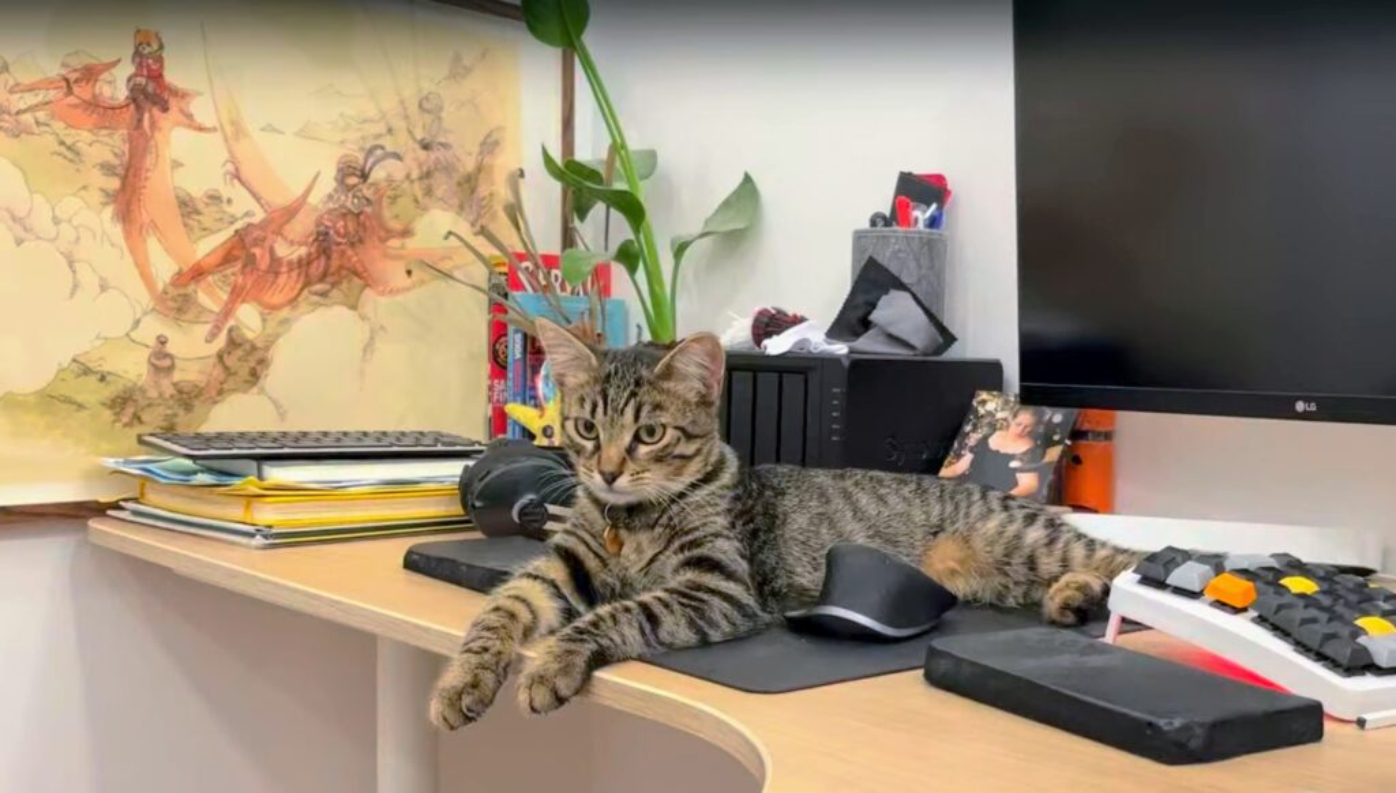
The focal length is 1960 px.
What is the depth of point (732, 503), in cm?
123.6
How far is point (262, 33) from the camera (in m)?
1.630
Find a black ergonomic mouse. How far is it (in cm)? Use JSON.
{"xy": [873, 598], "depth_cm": 109.2}
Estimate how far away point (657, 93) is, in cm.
182.7
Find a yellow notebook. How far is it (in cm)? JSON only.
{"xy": [301, 504], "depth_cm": 140.1}
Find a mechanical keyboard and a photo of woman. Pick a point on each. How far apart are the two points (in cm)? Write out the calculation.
Mechanical keyboard: at (310, 444), depth ≈ 147.3 cm
Photo of woman: at (1009, 446), depth ≈ 139.5 cm
Gap across the image ≈ 51.3 cm
Depth gap = 147.3 - 139.5 = 7.8 cm
Straight-line distance = √(gap across the image² + depth gap²) = √(51.3² + 7.8²) = 51.9 cm
